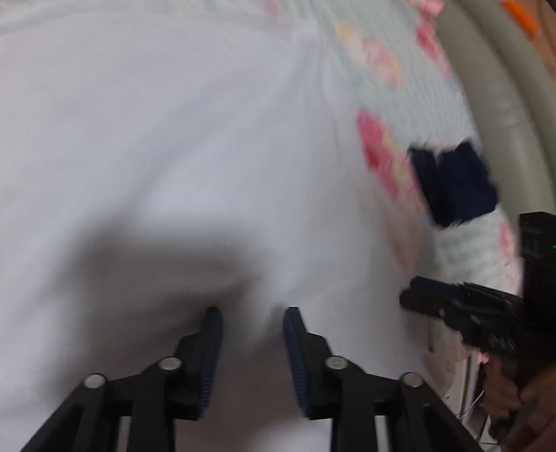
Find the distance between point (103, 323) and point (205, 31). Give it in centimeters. 20.2 centimeters
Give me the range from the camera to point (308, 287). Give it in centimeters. 14.6 centimeters
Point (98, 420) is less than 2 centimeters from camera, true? No
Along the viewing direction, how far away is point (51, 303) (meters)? 0.068 meters
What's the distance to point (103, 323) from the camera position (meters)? 0.080 meters
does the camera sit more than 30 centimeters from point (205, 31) No
